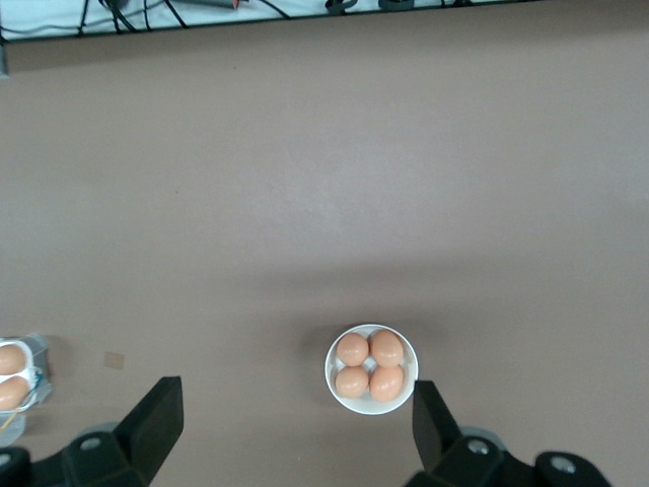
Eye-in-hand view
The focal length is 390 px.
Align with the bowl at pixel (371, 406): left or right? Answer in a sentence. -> With respect to the fingers, the bowl at pixel (371, 406) is located on the right.
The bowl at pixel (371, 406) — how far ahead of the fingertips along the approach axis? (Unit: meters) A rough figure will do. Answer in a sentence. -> Looking down the gripper's axis, the fingertips are behind the bowl at pixel (371, 406) by 0.33 m.
